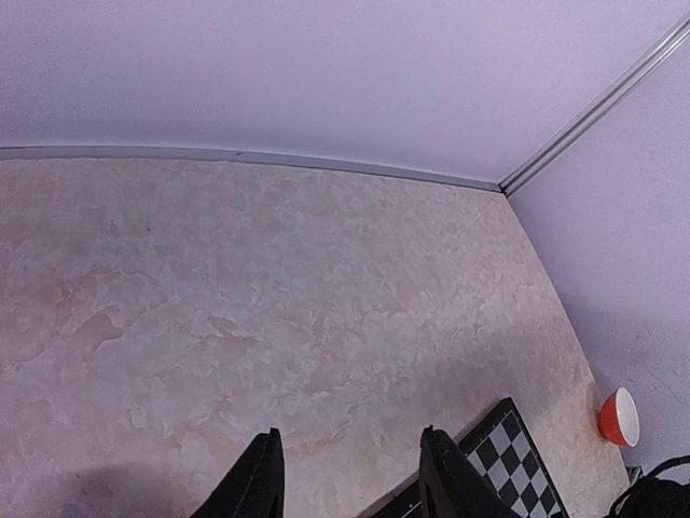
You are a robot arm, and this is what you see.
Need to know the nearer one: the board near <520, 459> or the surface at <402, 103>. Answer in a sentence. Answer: The board near <520, 459> is closer.
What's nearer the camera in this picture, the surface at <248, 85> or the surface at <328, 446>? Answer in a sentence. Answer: The nearer one is the surface at <328, 446>.
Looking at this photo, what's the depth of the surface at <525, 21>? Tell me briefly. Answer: About 410mm from the camera.
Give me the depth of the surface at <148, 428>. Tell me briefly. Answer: 249mm, roughly.
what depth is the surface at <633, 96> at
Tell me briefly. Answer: Somewhere near 582mm.
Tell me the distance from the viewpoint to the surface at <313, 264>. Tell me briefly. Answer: Maybe 418mm.
